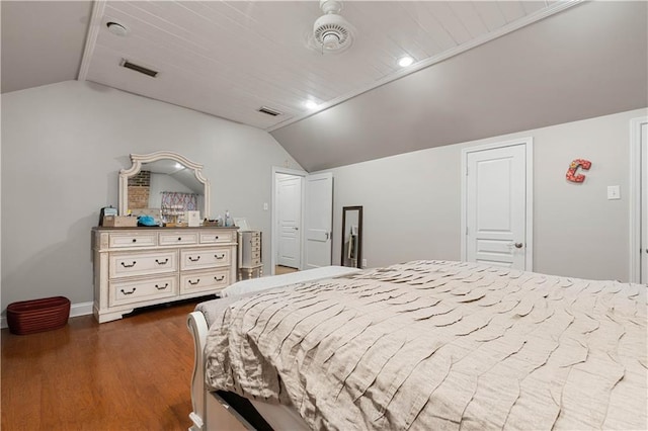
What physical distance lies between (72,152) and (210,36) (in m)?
2.10

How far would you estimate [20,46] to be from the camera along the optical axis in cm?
223

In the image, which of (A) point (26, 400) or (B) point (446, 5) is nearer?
(A) point (26, 400)

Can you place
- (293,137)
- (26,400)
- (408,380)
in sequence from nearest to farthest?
(408,380) → (26,400) → (293,137)

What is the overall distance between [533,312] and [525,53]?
96.9 inches

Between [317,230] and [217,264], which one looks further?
[317,230]

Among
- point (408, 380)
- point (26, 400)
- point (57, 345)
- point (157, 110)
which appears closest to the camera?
point (408, 380)

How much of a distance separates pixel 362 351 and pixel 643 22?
306 cm

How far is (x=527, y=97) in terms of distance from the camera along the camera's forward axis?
9.48ft

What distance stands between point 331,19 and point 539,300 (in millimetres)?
2065

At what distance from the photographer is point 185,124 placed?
4051mm

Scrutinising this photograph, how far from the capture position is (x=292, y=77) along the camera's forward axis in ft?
10.5

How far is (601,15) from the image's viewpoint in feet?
6.97

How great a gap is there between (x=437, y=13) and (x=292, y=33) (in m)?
1.15

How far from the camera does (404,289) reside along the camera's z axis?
1297mm

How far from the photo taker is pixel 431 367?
2.20 ft

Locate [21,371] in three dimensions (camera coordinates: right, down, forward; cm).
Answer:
(-208, 108, 202)

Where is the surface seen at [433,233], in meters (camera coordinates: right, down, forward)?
(1.48, 0.24, 3.94)

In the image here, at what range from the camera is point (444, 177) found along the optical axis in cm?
386

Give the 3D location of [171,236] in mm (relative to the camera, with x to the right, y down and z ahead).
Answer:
(-1806, 246, 3475)

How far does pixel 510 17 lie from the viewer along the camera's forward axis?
2.23 meters

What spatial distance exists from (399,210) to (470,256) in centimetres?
115

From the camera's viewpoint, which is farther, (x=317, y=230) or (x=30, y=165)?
(x=317, y=230)
